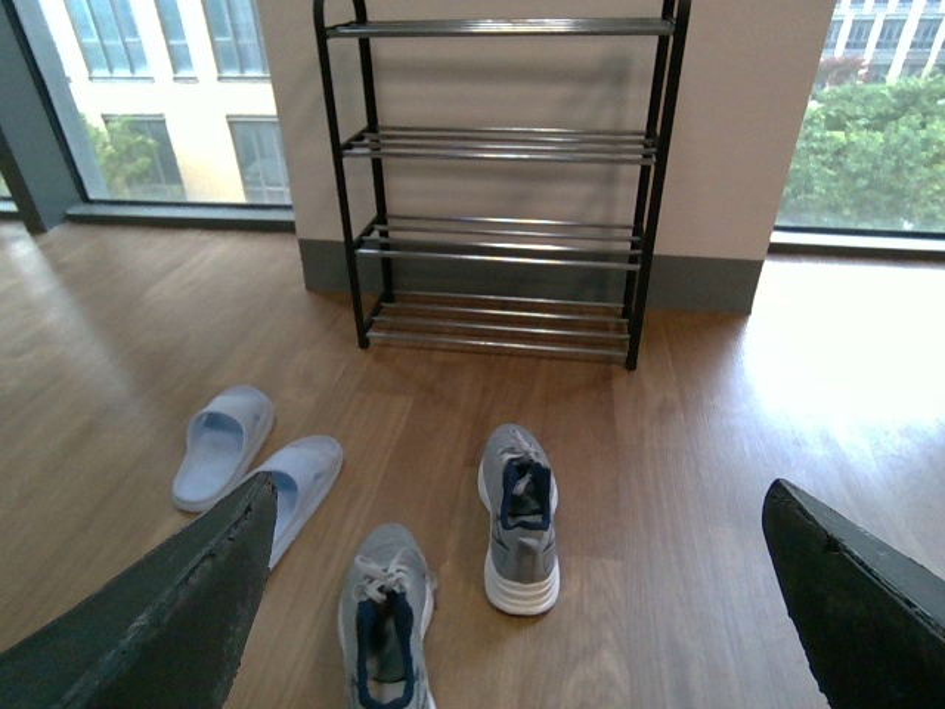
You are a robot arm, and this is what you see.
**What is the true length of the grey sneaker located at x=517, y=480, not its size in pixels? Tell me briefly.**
207 mm or so.

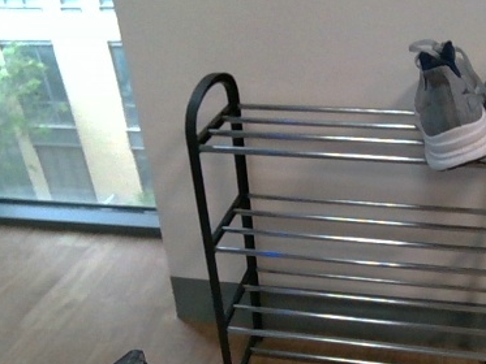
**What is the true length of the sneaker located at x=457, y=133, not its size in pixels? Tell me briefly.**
130 mm or so.

